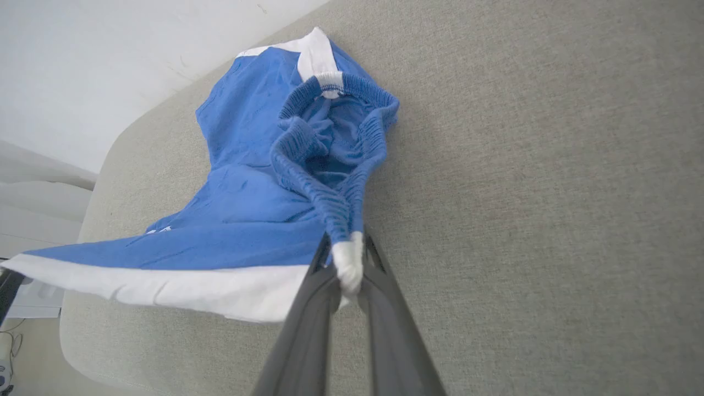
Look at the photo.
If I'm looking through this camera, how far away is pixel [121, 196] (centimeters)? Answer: ~43.0 cm.
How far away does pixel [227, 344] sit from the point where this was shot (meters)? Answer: ~0.244 m.
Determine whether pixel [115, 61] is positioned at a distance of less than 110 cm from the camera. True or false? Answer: True.
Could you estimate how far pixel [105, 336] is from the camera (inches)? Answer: ~14.0 in.
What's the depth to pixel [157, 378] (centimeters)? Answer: ~28.4 cm.
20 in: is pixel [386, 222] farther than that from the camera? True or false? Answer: False.
